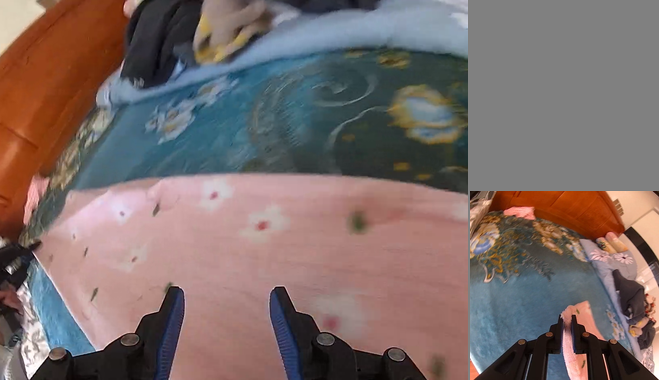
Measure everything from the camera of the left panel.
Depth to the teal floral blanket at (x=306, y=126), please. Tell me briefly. Close to 237 millimeters.
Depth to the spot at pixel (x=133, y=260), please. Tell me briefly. Close to 231 millimeters.
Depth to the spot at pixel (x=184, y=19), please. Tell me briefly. Close to 337 millimeters.
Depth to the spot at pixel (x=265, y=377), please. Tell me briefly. Close to 108 millimeters.
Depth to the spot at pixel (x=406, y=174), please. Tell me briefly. Close to 155 millimeters.
